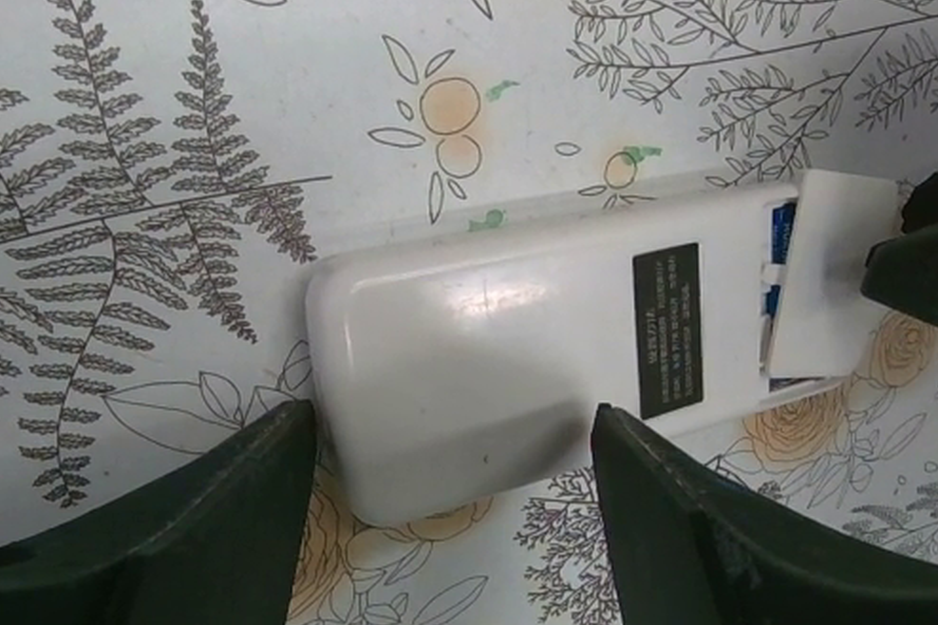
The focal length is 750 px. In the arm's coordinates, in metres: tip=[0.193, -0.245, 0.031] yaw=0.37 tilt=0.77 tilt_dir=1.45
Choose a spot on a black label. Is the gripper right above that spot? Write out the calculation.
Black label: pixel (667, 299)
Going straight down, the gripper lands at: (453, 423)
Gap right in the picture ≈ 0.046 m
Gap up in the picture ≈ 0.024 m
Picture right, in the arm's axes = (cos(yaw), sin(yaw)) = (cos(0.37), sin(0.37)) = (0.932, 0.362)
Picture up, in the arm's axes = (-sin(yaw), cos(yaw)) = (-0.362, 0.932)
Move = gap right × picture right + gap up × picture up = 0.046 × (0.932, 0.362) + 0.024 × (-0.362, 0.932) = (0.034, 0.039) m
Goal = tip + move = (0.193, -0.245) + (0.034, 0.039) = (0.227, -0.206) m
Distance to move = √(0.034² + 0.039²) = 0.052 m
Lined up (within 0.02 m)? 0.052 ≥ 0.02, so no
